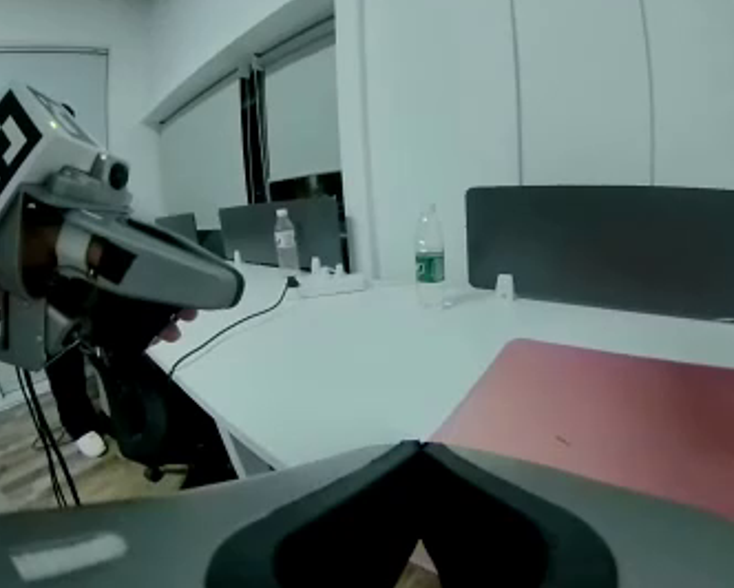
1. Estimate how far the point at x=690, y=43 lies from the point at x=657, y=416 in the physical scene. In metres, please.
0.748 m.
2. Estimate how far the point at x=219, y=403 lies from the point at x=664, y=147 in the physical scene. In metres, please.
0.938 m.
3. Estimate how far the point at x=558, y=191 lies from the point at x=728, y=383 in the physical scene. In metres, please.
0.448 m.
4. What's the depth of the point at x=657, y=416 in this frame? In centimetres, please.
27.6 cm.
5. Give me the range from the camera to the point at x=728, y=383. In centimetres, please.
27.8 cm.
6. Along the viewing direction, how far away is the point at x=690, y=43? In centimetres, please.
38.1 cm.
